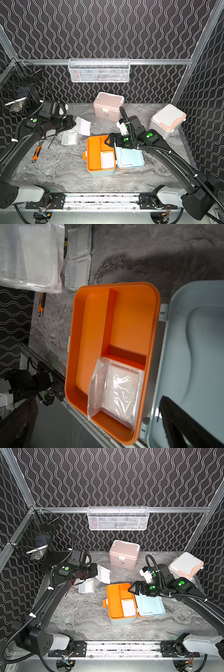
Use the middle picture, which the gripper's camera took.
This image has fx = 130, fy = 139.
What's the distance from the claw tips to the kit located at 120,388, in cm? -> The straight-line distance between the gripper tips and the kit located at 120,388 is 12.5 centimeters.
